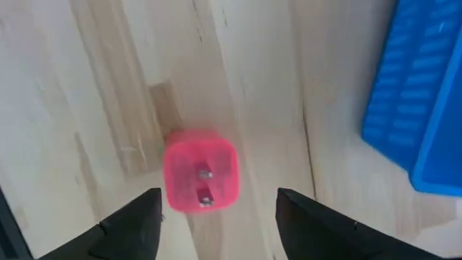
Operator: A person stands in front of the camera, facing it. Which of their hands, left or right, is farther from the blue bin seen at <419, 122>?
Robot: right
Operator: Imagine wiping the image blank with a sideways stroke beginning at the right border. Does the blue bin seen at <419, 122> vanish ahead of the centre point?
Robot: yes
